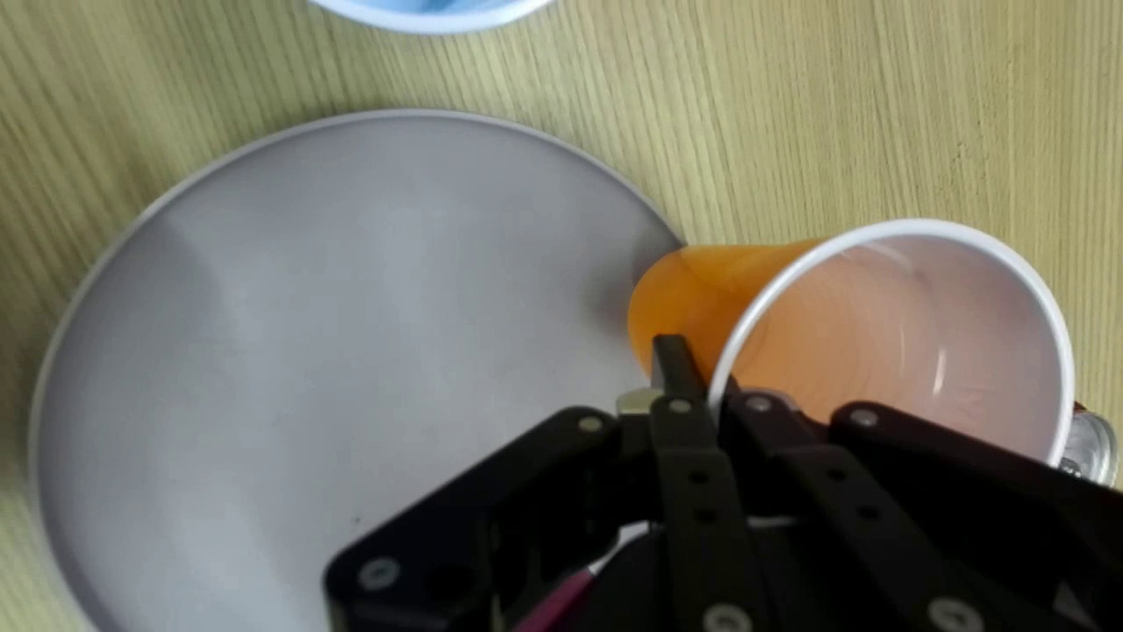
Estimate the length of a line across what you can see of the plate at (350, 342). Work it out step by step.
True span ≈ 23.8 cm
Edges: (59, 558), (577, 153)
Span in the image = √((577 − 59)² + (558 − 153)²) = 658 px
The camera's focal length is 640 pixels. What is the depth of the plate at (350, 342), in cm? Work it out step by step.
Distance = focal length × true span / span in the image = 640 × 23.8 / 658 = 23.1 cm
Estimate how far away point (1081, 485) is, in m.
0.101
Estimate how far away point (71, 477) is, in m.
0.223
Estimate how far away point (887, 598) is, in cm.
7.3
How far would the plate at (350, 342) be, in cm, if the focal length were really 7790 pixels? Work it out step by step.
Distance = focal length × true span / span in the image = 7790 × 23.8 / 658 = 281.8 cm
